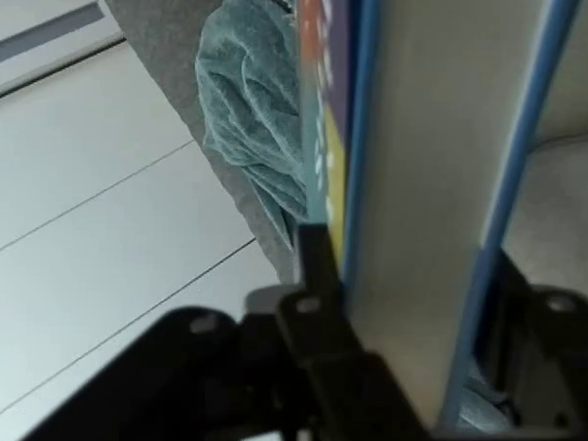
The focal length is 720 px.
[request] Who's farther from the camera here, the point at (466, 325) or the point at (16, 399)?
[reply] The point at (16, 399)
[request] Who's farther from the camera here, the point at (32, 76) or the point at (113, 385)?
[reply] The point at (32, 76)
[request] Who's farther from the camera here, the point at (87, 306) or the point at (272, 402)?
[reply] The point at (87, 306)
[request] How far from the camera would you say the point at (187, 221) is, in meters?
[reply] 2.13 m
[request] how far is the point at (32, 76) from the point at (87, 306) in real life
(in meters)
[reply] 0.65 m
